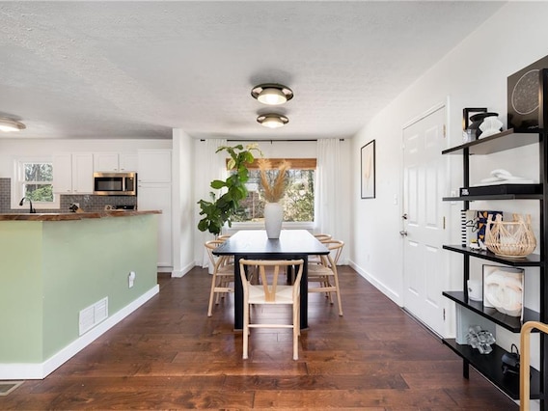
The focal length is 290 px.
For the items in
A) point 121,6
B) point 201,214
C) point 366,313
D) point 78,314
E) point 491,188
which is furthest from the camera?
point 201,214

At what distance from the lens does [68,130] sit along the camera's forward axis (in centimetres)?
507

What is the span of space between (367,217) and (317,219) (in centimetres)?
119

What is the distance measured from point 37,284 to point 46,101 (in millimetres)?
2733

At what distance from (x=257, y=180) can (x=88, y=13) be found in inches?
163

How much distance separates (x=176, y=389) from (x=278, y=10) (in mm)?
2611

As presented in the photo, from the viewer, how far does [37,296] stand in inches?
82.1

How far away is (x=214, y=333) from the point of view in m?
2.77

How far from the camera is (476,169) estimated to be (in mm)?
2106

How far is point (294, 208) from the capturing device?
19.4ft

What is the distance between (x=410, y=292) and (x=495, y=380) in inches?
65.3

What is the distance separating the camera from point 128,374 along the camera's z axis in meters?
2.10

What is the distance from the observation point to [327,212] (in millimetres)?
5665

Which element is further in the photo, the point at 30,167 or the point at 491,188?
the point at 30,167

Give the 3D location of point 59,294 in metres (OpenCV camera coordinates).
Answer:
(-1.67, 0.70, 2.26)

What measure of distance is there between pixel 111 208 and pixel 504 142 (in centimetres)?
580

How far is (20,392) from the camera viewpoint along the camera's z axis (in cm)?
193

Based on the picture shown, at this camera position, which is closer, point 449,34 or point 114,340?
point 449,34

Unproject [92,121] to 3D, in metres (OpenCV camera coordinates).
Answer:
(-2.83, -1.32, 4.50)

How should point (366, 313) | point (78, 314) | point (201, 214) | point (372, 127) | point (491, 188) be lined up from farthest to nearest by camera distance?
point (201, 214), point (372, 127), point (366, 313), point (78, 314), point (491, 188)

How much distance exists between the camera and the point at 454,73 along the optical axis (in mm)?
2385

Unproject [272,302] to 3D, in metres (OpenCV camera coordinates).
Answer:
(-0.01, 0.79, 2.33)

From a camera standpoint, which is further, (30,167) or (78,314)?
(30,167)
